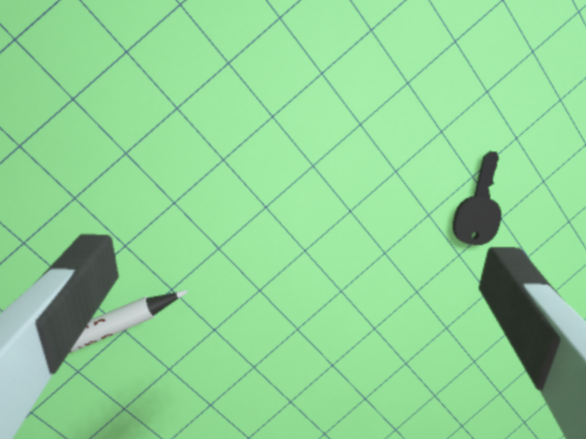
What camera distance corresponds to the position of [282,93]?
0.648 ft

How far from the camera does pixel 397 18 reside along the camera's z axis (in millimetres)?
199

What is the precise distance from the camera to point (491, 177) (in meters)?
0.222

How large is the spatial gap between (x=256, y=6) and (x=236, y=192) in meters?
0.079

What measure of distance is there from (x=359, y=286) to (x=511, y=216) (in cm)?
8.7

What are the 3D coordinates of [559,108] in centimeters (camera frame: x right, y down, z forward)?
(13.2, -5.5, 22.4)

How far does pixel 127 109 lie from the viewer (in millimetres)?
187

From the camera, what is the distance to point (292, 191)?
0.683ft

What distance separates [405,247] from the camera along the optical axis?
22.6 cm

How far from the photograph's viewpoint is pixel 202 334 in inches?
8.52

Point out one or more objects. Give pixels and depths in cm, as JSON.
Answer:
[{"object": "key", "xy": [479, 207], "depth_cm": 22.4}]

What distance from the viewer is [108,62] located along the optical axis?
182mm

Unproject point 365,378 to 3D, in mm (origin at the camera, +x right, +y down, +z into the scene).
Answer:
(38, 83, 239)
